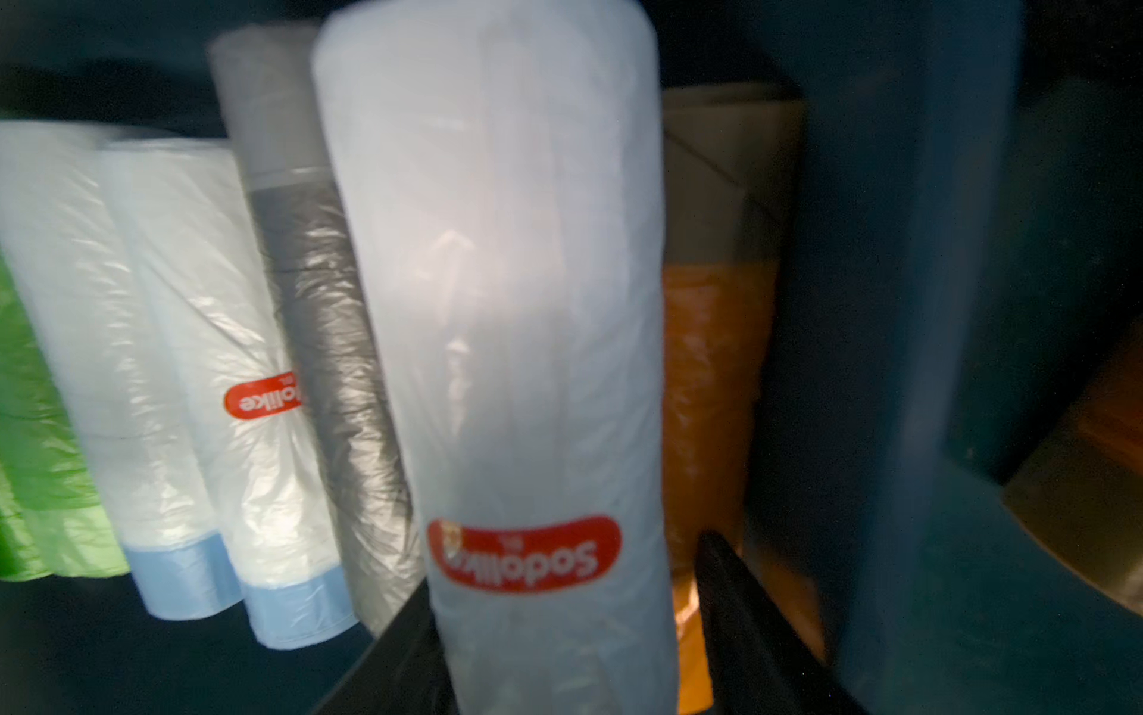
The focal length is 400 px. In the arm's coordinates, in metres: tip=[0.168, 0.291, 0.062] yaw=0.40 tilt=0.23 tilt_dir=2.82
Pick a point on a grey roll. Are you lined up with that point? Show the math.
Grey roll: pixel (321, 296)
Spot straight below the gripper: (596, 534)
Error right in the image ≈ -0.069 m
Error up in the image ≈ 0.057 m
Image right, in the arm's axes = (cos(yaw), sin(yaw)) = (cos(0.40), sin(0.40)) = (0.921, 0.389)
Image up, in the arm's axes = (-sin(yaw), cos(yaw)) = (-0.389, 0.921)
Move = error right · image right + error up · image up = -0.069 · (0.921, 0.389) + 0.057 · (-0.389, 0.921) = (-0.086, 0.026) m
Target = tip + move = (0.168, 0.291) + (-0.086, 0.026) = (0.082, 0.317) m
Length of the move = √((-0.086)² + 0.026²) = 0.090 m
Lined up (within 0.02 m)? 0.090 ≥ 0.02, so no
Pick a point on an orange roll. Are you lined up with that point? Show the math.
Orange roll: pixel (712, 371)
Spot straight below the gripper: (596, 534)
Error right in the image ≈ 0.022 m
Error up in the image ≈ 0.048 m
Image right, in the arm's axes = (cos(yaw), sin(yaw)) = (cos(0.40), sin(0.40)) = (0.921, 0.389)
Image up, in the arm's axes = (-sin(yaw), cos(yaw)) = (-0.389, 0.921)
Move = error right · image right + error up · image up = 0.022 · (0.921, 0.389) + 0.048 · (-0.389, 0.921) = (0.002, 0.053) m
Target = tip + move = (0.168, 0.291) + (0.002, 0.053) = (0.170, 0.344) m
Length of the move = √(0.002² + 0.053²) = 0.053 m
Lined up (within 0.02 m)? 0.053 ≥ 0.02, so no
